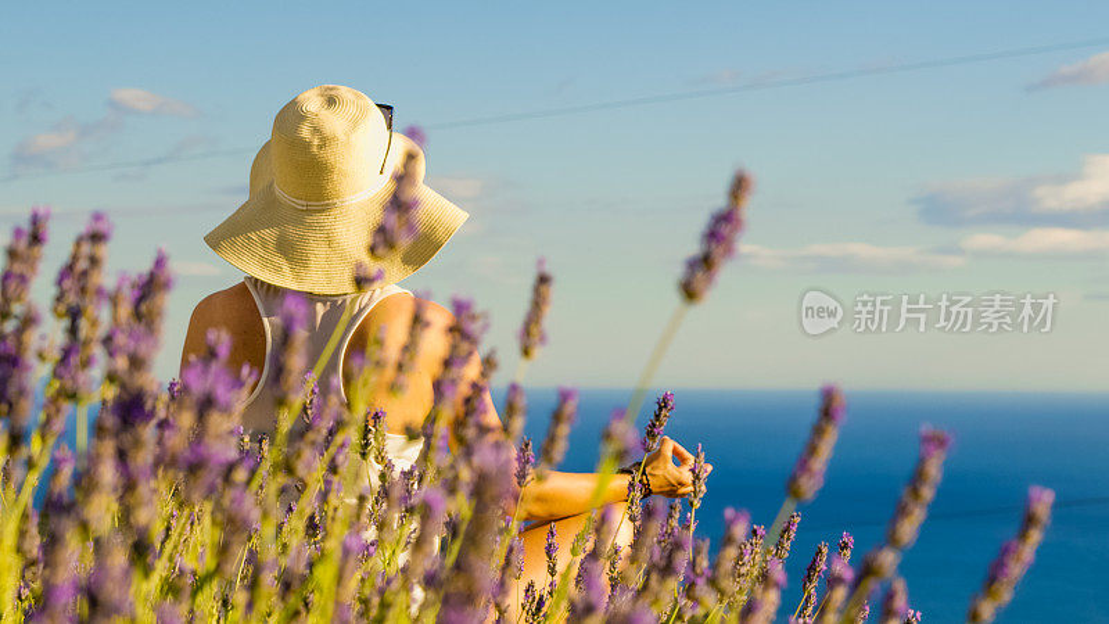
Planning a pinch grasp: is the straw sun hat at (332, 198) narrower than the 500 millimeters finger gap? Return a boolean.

true

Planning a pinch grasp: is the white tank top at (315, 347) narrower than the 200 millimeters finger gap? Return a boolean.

false

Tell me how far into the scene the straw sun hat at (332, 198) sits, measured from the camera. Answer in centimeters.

215.2 centimeters

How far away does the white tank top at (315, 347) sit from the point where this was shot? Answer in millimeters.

2099 millimeters

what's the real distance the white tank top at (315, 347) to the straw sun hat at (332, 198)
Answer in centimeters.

23.4 centimeters

